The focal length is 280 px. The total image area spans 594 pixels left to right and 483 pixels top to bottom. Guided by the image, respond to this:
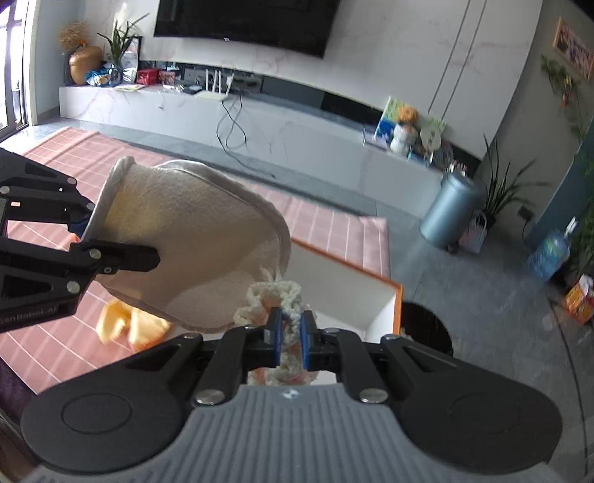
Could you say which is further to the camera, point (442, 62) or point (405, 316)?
point (442, 62)

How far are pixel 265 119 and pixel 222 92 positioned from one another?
0.430 meters

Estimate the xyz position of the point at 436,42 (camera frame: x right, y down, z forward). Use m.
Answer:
(0.854, -1.230, 1.114)

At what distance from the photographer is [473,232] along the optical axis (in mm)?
1404

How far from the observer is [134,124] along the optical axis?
1.665 m

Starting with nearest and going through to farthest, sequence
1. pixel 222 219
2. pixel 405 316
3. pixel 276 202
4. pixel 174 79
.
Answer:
pixel 222 219 → pixel 276 202 → pixel 405 316 → pixel 174 79

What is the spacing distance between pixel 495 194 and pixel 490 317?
2.896 ft

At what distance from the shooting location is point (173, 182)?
154mm

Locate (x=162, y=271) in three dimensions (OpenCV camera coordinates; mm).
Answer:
(-90, 14, 178)

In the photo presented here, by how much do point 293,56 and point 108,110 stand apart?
1.478m

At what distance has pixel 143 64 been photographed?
5.240 ft

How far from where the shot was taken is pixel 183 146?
5.276ft

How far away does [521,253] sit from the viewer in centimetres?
170.9

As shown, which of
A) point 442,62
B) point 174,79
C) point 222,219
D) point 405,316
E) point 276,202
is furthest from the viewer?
point 174,79

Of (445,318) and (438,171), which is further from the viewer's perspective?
(438,171)

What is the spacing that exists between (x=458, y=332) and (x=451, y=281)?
1.066 ft

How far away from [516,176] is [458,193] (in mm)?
614

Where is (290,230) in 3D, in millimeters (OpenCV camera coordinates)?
(-2, -42, 544)

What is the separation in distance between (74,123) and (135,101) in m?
0.822

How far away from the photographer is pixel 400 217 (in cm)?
158.0

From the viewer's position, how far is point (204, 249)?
0.181 meters

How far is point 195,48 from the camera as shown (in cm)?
147.1
